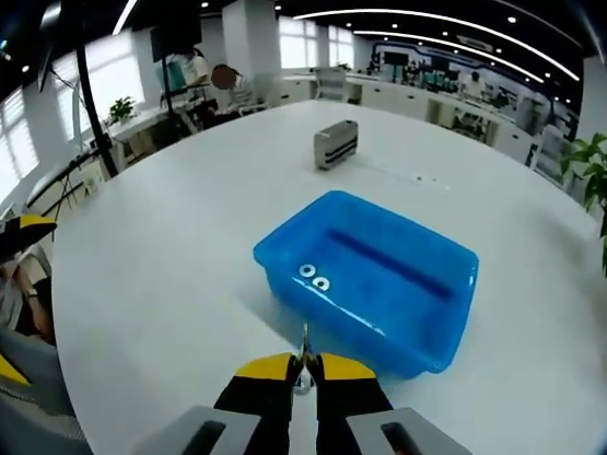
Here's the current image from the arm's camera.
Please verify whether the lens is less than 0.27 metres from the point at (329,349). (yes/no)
Yes
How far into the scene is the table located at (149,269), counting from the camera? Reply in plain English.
Relative to the camera, the table located at (149,269) sits at a depth of 0.23 metres.
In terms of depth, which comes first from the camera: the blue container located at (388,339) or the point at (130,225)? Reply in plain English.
Looking at the blue container located at (388,339) and the point at (130,225), what sits nearer the lens is the blue container located at (388,339).
